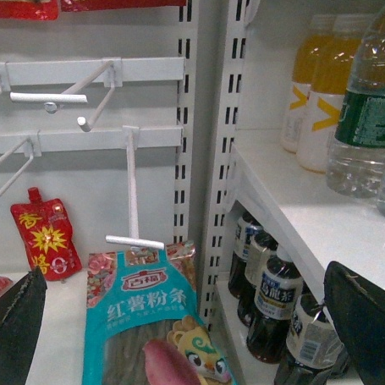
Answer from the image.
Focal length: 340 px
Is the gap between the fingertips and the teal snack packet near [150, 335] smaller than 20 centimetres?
No
